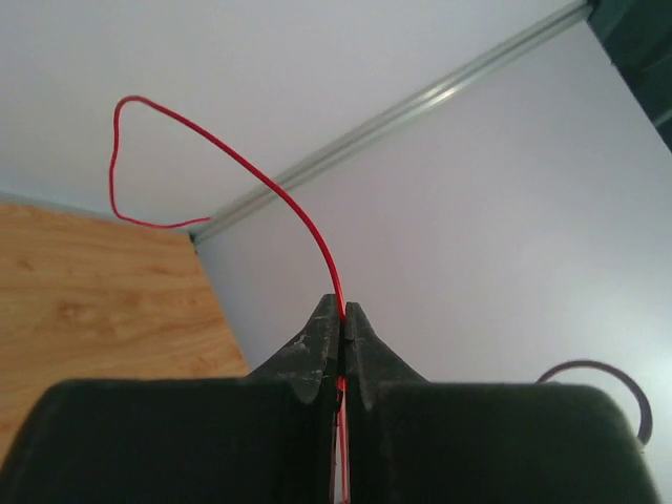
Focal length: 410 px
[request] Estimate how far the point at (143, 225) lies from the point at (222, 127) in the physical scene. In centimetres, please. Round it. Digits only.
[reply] 26
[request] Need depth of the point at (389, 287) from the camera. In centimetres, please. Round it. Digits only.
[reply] 87
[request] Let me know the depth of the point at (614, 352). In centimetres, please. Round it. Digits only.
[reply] 77
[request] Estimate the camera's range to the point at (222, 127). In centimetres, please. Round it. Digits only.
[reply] 63
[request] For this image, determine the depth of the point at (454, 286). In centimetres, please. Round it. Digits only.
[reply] 84
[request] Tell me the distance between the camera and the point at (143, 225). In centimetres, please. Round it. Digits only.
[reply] 75
